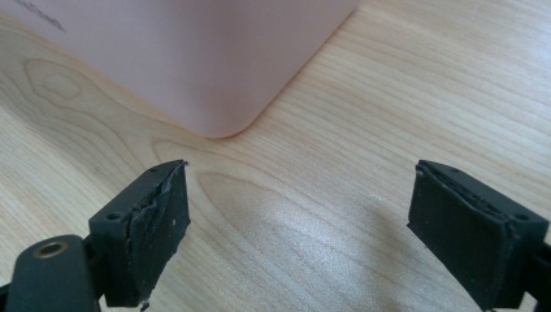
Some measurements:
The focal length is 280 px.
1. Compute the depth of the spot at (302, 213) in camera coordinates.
11.5 centimetres
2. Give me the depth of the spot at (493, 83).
14.8 centimetres
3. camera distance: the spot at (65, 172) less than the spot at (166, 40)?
no
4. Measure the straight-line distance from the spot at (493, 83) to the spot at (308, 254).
13.3 centimetres
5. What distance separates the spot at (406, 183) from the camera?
12.1 centimetres
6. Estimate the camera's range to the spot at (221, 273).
10.4 centimetres
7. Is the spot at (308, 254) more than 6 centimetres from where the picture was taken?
yes
